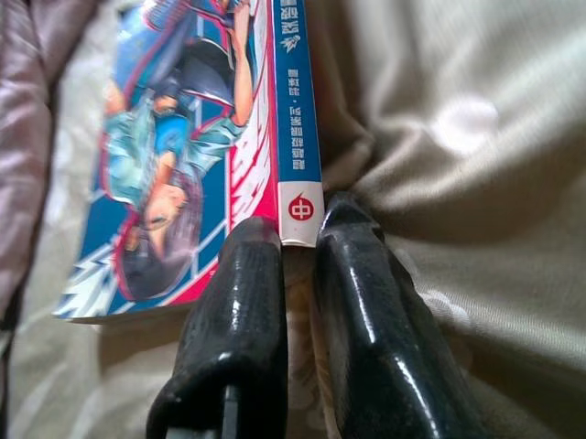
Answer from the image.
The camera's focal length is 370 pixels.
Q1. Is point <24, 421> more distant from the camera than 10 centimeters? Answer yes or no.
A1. yes

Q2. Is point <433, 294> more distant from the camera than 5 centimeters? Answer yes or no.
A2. yes

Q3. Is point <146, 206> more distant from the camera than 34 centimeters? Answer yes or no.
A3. no

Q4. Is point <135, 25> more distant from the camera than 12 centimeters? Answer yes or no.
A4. yes

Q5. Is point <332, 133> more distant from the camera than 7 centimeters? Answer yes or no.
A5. yes

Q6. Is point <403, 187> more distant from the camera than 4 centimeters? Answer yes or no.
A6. yes

